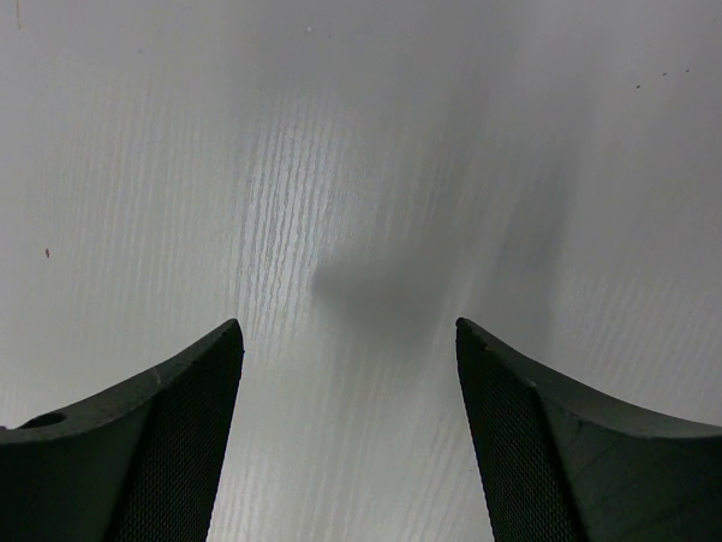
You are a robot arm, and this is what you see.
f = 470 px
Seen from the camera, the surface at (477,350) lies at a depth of 0.12m.
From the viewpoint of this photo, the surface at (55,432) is 0.07m away.
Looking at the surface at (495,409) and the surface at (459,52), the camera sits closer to the surface at (495,409).
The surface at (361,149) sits 0.17m from the camera.
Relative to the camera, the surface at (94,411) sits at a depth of 0.08m.
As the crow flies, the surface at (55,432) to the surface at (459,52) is 0.15m.
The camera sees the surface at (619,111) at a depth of 0.15m.
